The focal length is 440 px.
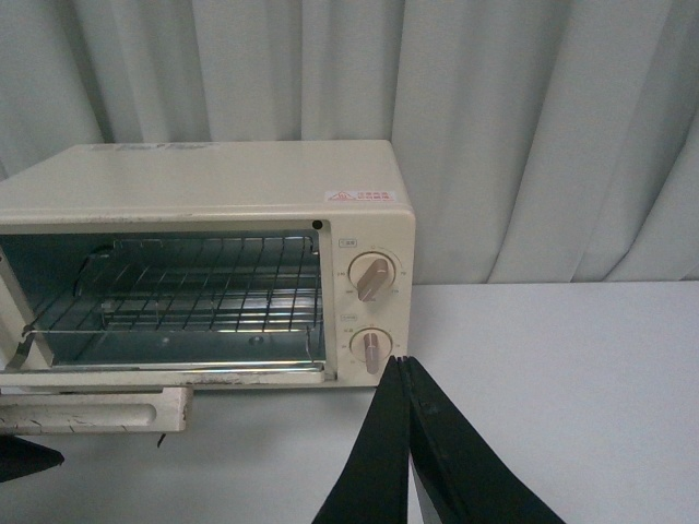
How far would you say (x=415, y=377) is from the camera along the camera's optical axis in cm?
8.8

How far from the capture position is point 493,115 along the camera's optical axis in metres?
0.461

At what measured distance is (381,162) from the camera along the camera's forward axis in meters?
0.408

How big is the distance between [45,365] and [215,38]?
0.336 meters

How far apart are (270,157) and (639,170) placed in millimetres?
414

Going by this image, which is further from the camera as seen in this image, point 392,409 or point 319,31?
point 319,31

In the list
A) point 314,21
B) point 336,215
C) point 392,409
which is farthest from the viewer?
point 314,21

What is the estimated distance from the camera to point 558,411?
0.407 metres

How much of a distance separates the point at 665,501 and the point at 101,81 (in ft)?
2.102

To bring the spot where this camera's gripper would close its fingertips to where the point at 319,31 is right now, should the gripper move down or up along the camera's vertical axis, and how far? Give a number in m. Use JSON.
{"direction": "up", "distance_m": 0.247}

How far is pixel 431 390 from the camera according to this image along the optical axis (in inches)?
3.31

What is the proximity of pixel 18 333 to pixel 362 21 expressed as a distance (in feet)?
1.349

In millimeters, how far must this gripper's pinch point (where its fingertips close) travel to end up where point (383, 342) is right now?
273

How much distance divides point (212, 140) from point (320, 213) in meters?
0.234

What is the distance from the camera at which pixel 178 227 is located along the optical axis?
1.019 ft

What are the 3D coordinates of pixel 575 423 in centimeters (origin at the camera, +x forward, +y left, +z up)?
(39.5, -20.6, -14.3)

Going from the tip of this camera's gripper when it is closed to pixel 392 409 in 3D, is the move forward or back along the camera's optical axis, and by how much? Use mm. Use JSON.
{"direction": "back", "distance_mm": 22}

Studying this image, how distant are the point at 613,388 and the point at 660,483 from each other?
0.340 feet

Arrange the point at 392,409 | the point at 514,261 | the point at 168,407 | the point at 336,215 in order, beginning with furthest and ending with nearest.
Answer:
the point at 514,261 > the point at 336,215 > the point at 168,407 > the point at 392,409

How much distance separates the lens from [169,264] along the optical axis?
1.677 ft

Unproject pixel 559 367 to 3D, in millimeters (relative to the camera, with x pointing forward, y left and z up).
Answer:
(458, -222, -106)

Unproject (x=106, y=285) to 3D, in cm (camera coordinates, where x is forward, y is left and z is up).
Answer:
(47.3, 26.7, -2.0)

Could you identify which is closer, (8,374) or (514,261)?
(8,374)

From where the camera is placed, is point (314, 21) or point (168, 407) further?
point (314, 21)

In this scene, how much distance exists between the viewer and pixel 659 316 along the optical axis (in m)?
0.529

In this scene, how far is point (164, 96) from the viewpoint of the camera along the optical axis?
0.453 meters

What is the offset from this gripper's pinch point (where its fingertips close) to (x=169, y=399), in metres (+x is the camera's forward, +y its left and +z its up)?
(0.144, 0.110, -0.052)
